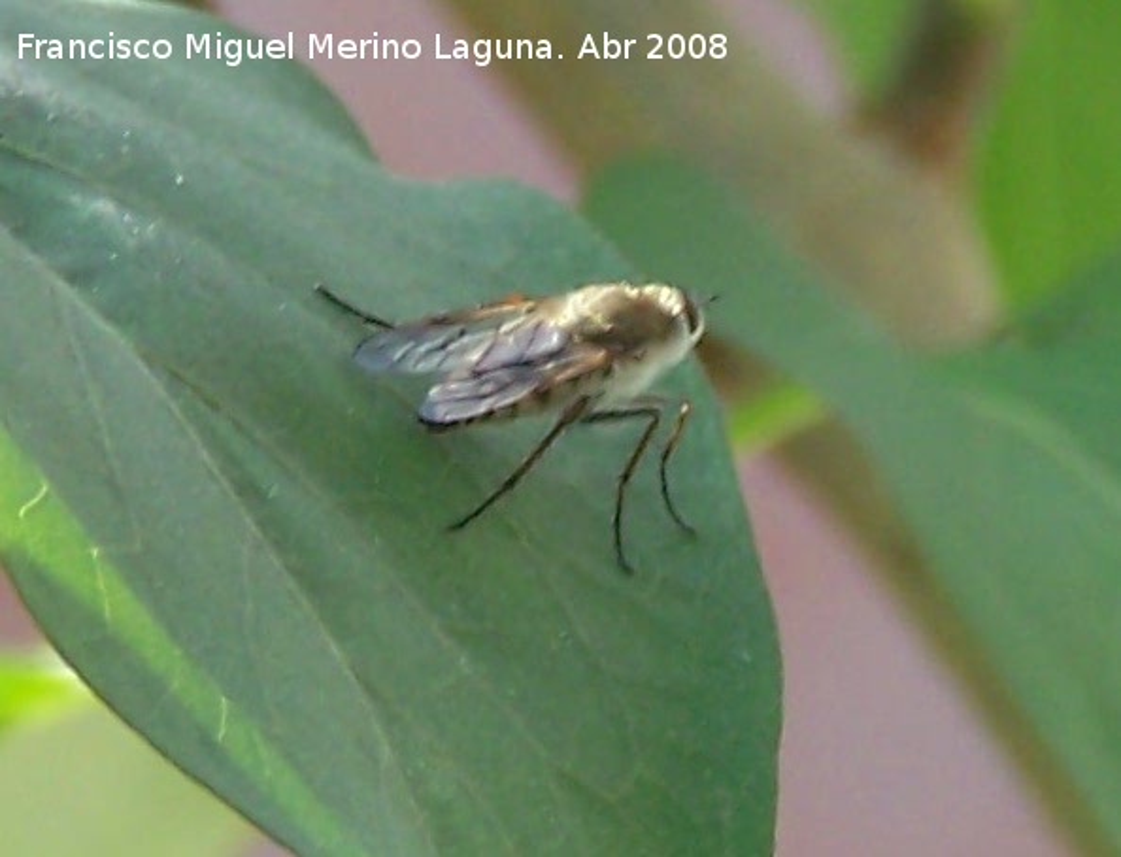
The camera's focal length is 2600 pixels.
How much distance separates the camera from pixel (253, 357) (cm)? It's 6.6 centimetres away.
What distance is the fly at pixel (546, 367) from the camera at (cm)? It's 7.7 centimetres away.
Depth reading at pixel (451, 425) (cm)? 7.1 centimetres from the camera.
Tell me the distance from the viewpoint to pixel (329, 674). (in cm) About 6.0 centimetres from the camera.
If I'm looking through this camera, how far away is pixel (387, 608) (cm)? It's roughly 6.3 centimetres from the lens.
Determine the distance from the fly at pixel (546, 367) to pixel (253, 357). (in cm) They're about 1.3 centimetres apart.
